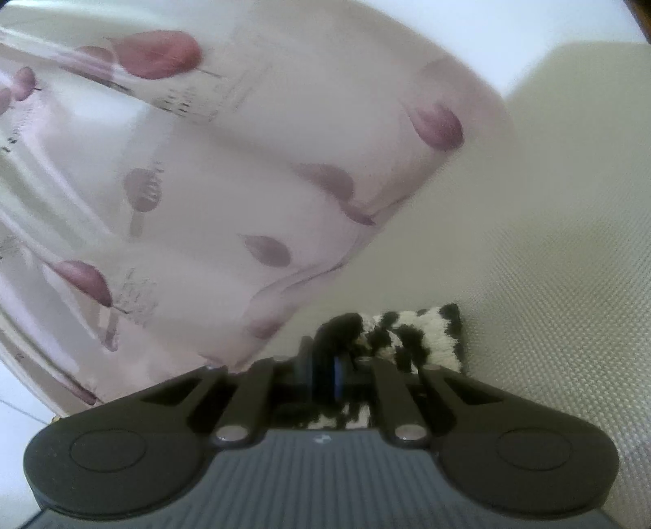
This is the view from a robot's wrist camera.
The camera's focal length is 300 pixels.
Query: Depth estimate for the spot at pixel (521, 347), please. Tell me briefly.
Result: The range from the camera to the spot at pixel (521, 347) is 13.7 cm.
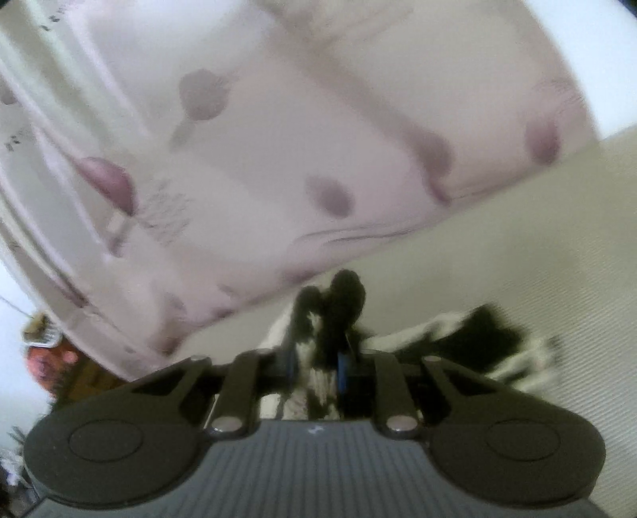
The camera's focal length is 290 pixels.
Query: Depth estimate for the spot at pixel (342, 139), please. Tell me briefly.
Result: The range from the camera to the spot at pixel (342, 139) is 36.8 cm.
